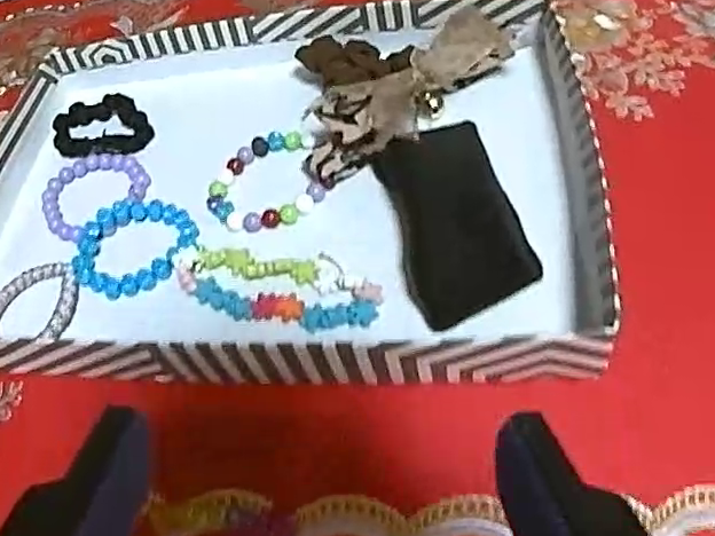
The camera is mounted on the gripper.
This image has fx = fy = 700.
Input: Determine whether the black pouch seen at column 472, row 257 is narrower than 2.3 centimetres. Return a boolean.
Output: False
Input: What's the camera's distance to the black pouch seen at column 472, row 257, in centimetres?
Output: 27.6 centimetres
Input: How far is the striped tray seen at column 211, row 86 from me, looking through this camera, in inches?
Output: 17.2 inches
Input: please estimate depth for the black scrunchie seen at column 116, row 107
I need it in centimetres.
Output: 42.7 centimetres
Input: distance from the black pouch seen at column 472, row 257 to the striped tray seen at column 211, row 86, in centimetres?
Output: 23.1 centimetres
